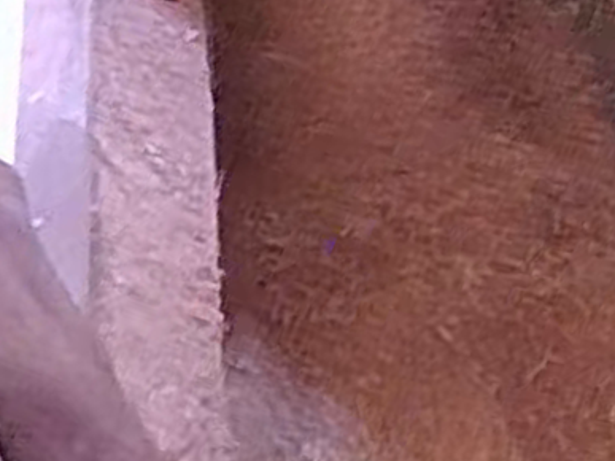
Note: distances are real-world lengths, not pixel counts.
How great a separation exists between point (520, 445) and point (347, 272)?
200mm

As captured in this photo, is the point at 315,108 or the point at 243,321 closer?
the point at 243,321

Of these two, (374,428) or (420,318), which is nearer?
(374,428)

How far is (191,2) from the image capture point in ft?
2.67

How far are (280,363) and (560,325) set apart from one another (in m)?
0.20

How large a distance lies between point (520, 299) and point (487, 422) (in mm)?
121

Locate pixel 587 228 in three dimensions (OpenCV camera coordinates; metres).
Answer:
(0.217, -0.002, 0.949)

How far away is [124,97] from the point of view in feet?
2.29

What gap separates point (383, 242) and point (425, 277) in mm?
42

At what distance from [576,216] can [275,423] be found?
0.31 meters

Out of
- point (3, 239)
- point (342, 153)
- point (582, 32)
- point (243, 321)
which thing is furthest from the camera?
point (342, 153)

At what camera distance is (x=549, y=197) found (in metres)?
0.97

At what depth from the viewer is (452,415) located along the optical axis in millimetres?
831

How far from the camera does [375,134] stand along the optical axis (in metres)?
1.02

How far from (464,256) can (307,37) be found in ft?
0.94

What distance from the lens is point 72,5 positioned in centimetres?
70.2

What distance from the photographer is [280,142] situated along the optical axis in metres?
0.99

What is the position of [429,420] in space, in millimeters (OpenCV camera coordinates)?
(82, 128, 828)

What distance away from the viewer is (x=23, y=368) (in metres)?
0.22

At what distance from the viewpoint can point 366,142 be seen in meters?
1.02

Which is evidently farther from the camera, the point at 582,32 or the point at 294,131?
the point at 294,131

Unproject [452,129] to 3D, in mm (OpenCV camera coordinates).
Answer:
(122, -85, 1040)

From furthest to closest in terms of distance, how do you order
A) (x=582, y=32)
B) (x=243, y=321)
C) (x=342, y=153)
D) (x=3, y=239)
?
(x=342, y=153), (x=243, y=321), (x=582, y=32), (x=3, y=239)
